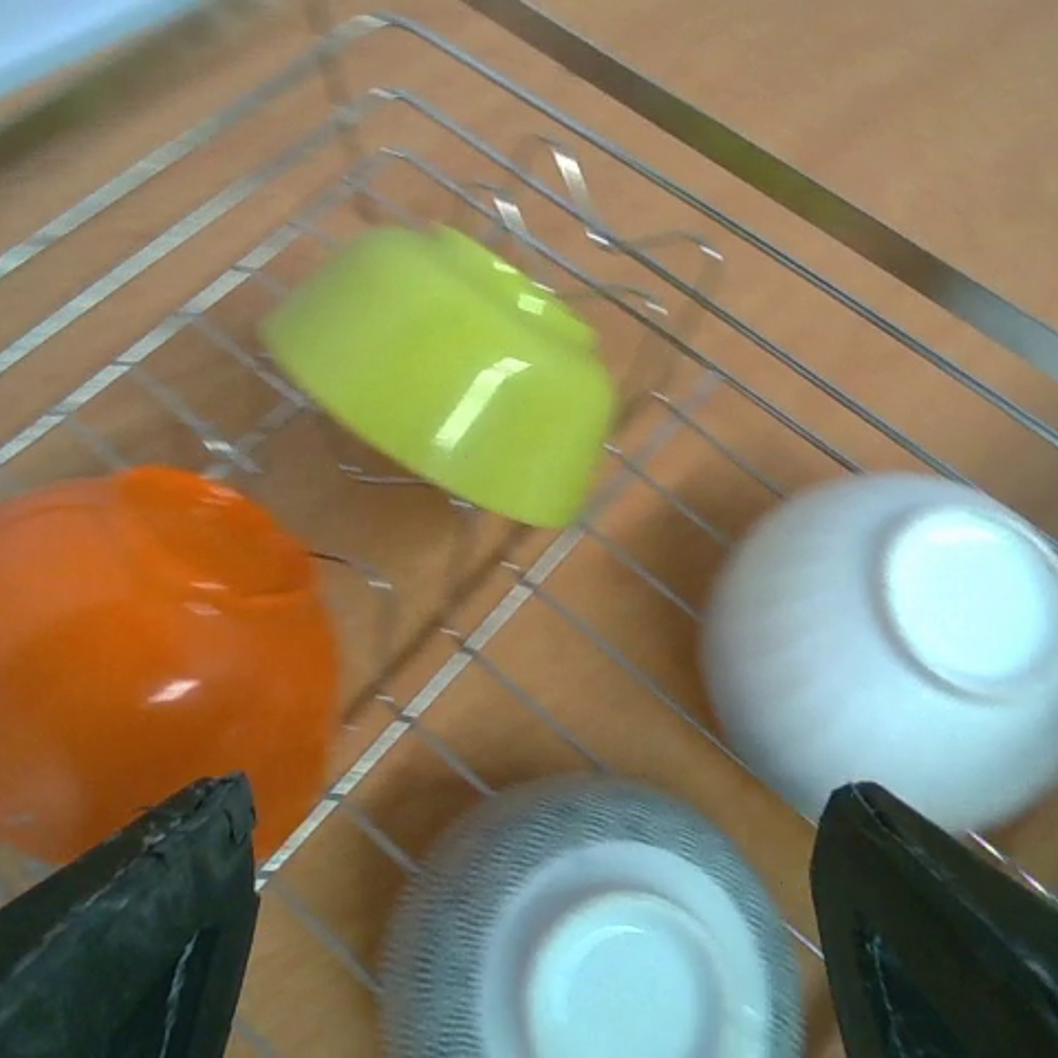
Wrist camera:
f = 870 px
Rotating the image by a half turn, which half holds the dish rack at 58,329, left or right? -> Right.
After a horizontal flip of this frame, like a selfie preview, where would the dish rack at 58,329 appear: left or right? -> Right.
